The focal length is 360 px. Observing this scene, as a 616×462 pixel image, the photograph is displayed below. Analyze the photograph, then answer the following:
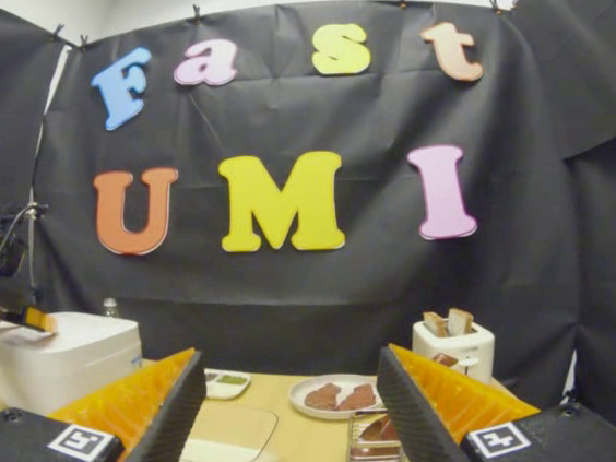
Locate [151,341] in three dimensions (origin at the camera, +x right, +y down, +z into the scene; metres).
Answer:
(-0.479, 0.396, 0.958)

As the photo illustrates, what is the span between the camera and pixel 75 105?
1022 millimetres

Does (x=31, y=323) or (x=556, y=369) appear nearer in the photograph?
(x=31, y=323)

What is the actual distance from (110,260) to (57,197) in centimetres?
34.5

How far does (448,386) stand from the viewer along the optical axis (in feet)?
0.369

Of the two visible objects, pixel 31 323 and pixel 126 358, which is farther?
pixel 126 358

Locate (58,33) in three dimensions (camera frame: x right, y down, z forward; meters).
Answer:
(-1.063, -0.963, 0.969)

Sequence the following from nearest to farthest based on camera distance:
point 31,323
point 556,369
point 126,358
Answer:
point 31,323
point 126,358
point 556,369

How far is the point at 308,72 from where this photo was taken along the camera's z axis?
1044 millimetres

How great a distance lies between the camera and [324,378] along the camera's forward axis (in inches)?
28.76

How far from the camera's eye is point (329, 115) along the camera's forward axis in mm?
1015

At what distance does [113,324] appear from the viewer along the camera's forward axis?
0.590m

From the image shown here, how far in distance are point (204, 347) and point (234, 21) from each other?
1314mm

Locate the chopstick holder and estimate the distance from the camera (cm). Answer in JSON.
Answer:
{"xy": [375, 450], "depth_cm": 32.5}

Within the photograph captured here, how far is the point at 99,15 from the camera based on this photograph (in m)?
1.651

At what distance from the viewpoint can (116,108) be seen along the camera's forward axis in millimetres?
1036

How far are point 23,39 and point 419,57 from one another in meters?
1.564

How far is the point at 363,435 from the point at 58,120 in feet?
4.624
